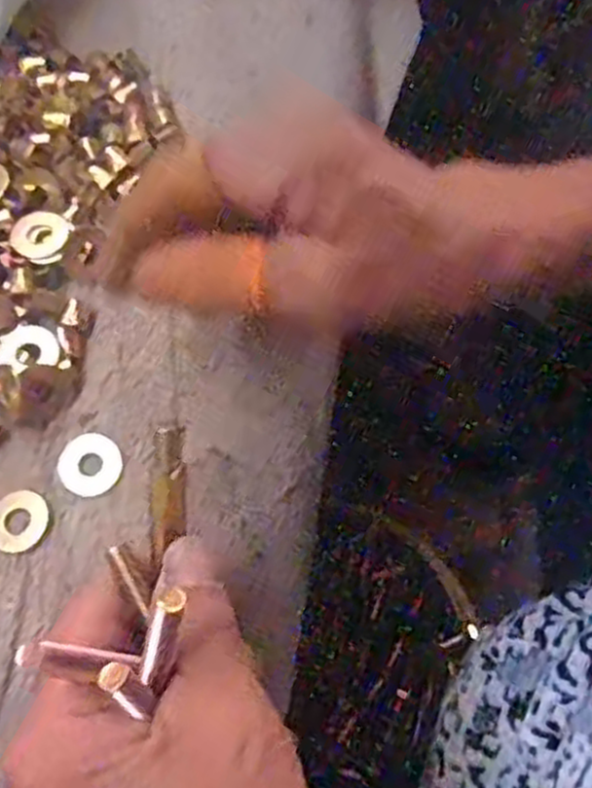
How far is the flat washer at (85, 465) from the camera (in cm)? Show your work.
Endpoints: (56, 466), (124, 465)
Physical span ≈ 2.3 cm
Apparent span = √((124 - 56)² + (466 - 465)²) = 68 px
Focal length ≈ 760 px
Distance = focal length · physical span / apparent span = 760 · 2.3 / 68 = 25.7 cm
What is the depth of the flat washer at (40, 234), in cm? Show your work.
Endpoints: (14, 225), (65, 247)
Physical span ≈ 2.1 cm
Apparent span = √((65 - 14)² + (247 - 225)²) = 56 px
Distance = focal length · physical span / apparent span = 760 · 2.1 / 56 = 28.5 cm
